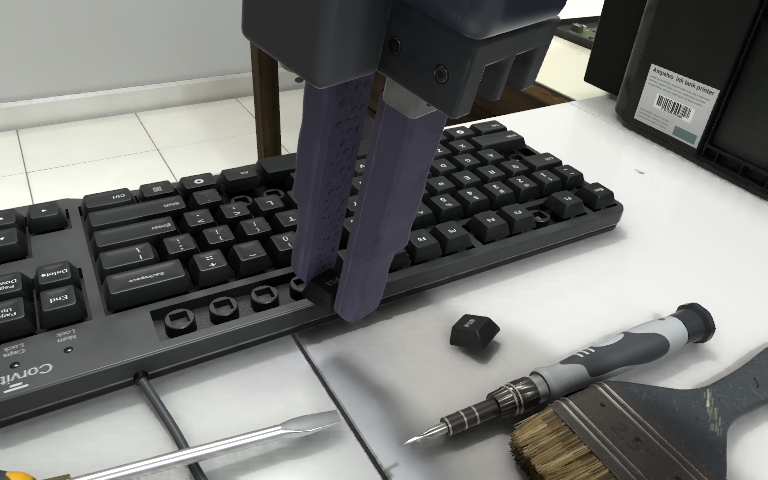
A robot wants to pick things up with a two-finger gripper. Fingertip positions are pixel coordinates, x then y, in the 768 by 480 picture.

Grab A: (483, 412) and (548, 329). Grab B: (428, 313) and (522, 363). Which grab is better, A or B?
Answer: B

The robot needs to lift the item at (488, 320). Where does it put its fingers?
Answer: [[435, 318], [512, 358]]

